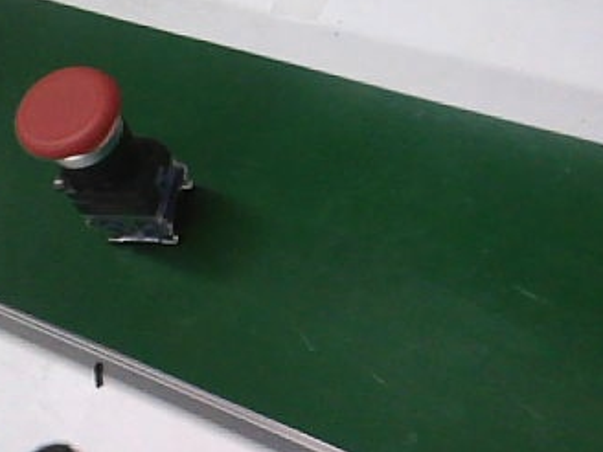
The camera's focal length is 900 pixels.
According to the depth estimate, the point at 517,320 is 32 cm from the camera.
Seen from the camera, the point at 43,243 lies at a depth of 39 cm.
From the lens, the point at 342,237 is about 35 cm away.
